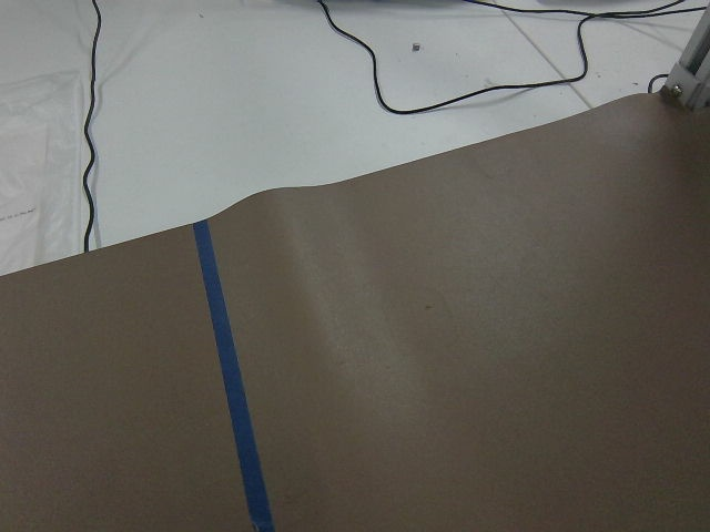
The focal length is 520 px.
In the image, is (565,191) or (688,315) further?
(565,191)

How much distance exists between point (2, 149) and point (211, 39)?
277 mm

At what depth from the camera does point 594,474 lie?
0.829ft

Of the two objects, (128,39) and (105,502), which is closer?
(105,502)

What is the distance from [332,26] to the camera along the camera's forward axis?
663 mm

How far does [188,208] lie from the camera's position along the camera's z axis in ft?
1.654

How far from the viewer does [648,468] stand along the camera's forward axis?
253mm

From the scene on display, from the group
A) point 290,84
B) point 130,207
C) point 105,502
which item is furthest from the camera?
point 290,84

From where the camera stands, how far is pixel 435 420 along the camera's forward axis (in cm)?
27.1

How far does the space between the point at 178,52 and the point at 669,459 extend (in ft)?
2.154

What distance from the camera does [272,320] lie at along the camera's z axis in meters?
0.309

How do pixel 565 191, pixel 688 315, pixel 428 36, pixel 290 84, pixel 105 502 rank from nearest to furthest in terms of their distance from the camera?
pixel 105 502 < pixel 688 315 < pixel 565 191 < pixel 290 84 < pixel 428 36

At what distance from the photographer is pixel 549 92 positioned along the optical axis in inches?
22.56

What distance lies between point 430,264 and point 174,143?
1.178ft

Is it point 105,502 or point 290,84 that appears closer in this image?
point 105,502

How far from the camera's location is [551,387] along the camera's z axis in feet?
0.912

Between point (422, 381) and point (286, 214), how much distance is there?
0.147 m

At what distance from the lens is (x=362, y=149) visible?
539 mm

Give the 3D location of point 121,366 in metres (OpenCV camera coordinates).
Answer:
(-0.135, 0.056, 0.298)

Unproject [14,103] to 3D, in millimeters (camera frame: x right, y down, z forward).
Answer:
(-401, -195, 605)

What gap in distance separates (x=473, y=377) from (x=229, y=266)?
0.166 m

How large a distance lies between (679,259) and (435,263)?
0.493 ft

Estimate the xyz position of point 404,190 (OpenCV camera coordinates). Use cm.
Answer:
(3.4, -5.5, 36.1)
